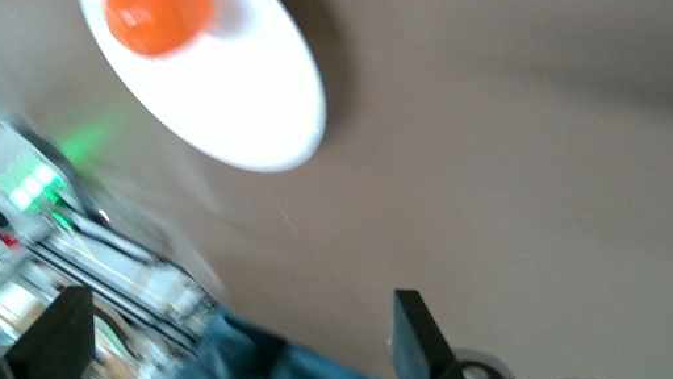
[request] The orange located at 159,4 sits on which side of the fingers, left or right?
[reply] My answer: left.
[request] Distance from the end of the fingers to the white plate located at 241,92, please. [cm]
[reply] Estimated at 26.2 cm.
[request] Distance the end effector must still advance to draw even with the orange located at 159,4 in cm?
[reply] Close to 17.1 cm.
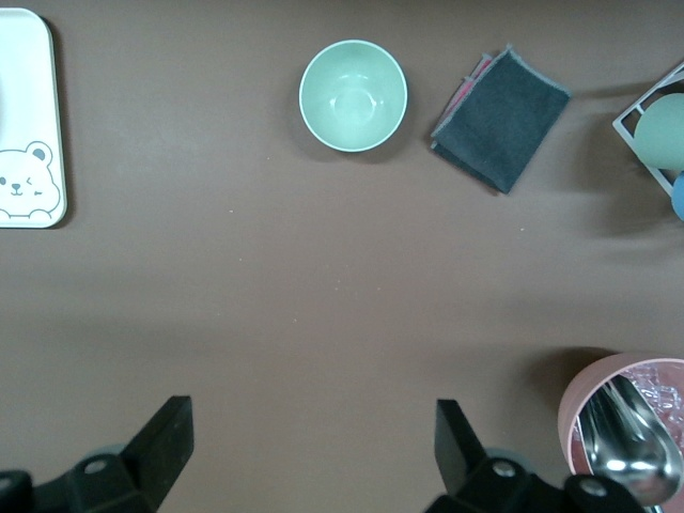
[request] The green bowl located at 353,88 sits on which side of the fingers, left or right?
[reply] My answer: right.
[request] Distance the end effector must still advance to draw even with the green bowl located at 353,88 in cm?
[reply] Close to 36.0 cm.
